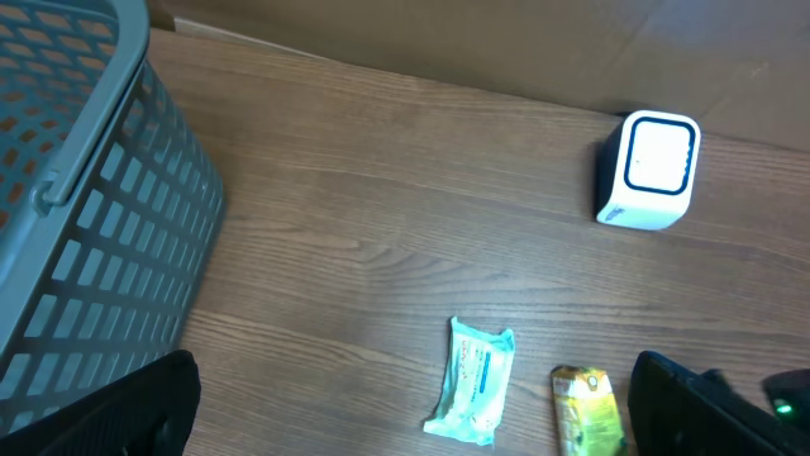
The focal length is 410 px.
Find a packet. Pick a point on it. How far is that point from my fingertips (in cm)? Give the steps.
Where the fingertips would meet: at (403, 375), depth ≈ 9.5 cm
Packet: at (465, 419), depth ≈ 43.0 cm
Ahead = object depth − fingertip depth = 43.0 − 9.5 = 33.5 cm
Right of the fingertips ≈ 6.1 cm
Down from the fingertips ≈ 16.5 cm
Distance = √(ahead² + right² + down²) = √(33.5² + 6.1² + 16.5²) = 37.8 cm
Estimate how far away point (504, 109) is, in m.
0.574
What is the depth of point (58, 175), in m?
0.230
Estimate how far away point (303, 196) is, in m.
0.533
